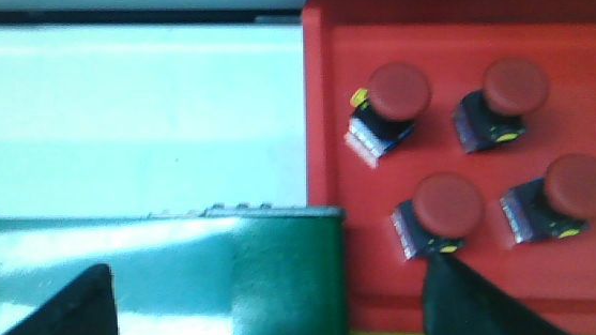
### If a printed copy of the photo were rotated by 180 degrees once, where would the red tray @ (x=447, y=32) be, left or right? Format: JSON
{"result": "left"}

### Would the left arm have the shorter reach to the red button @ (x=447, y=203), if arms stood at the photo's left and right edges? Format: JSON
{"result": "no"}

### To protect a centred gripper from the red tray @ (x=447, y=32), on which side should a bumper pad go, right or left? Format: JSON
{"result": "right"}

